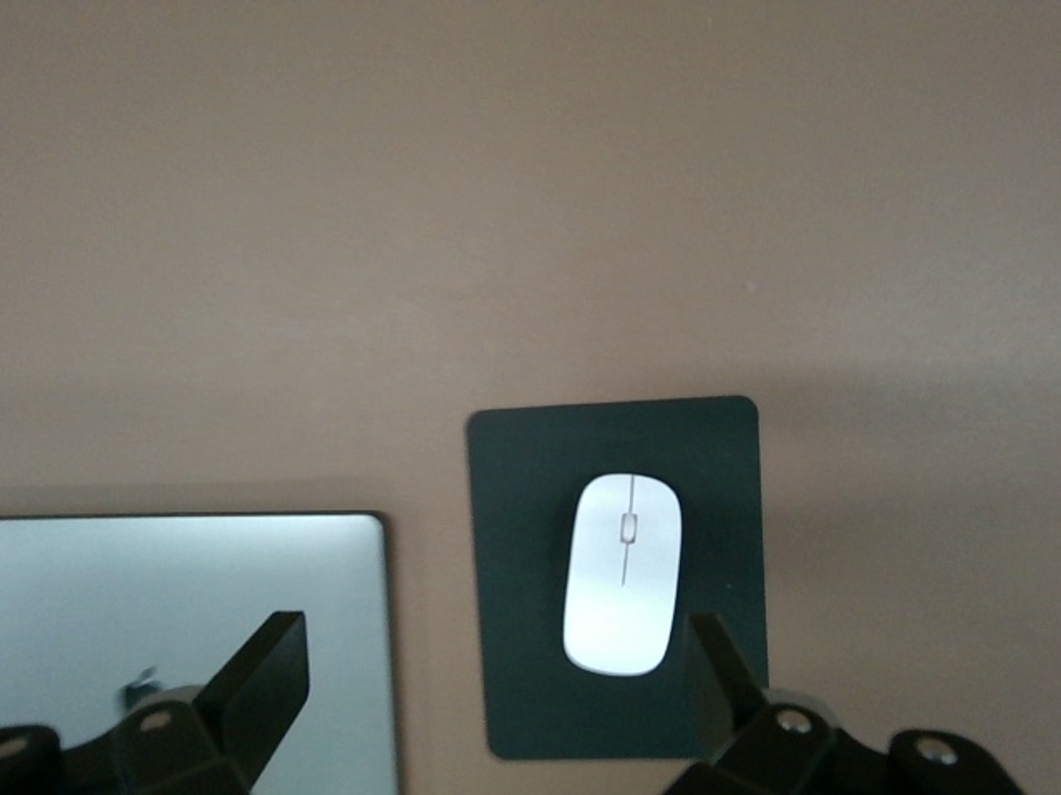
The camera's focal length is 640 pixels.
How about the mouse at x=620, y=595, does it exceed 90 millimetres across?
No.
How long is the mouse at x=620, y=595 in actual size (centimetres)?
I'd guess 11.1 centimetres.
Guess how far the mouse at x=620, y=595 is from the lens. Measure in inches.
Close to 13.6 inches.
